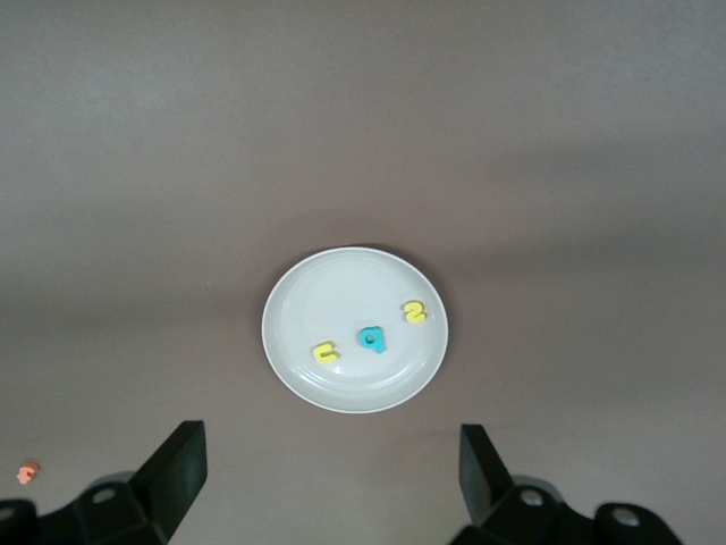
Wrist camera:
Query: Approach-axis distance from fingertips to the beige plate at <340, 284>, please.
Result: 0.311 m.
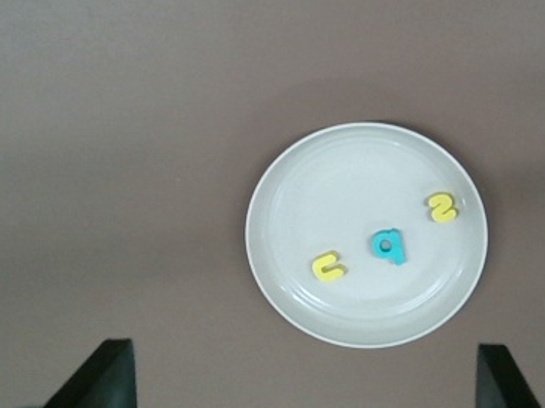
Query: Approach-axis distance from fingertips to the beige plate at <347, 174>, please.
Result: 0.323 m.
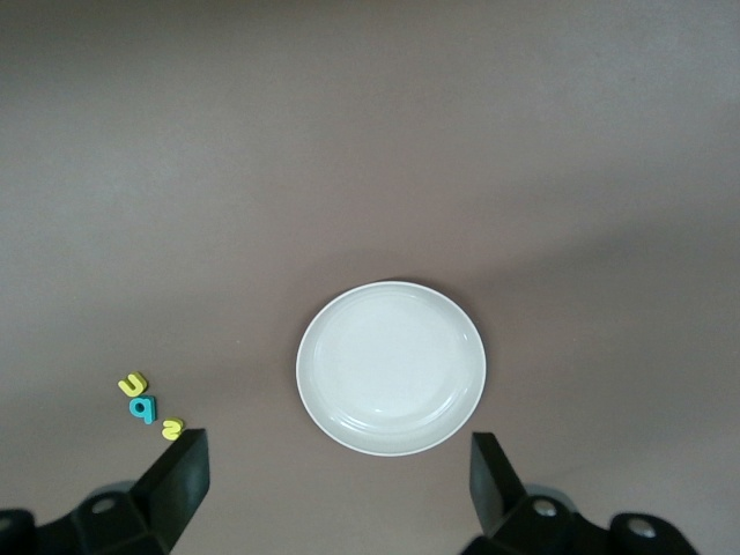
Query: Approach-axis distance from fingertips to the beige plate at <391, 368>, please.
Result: 0.318 m.
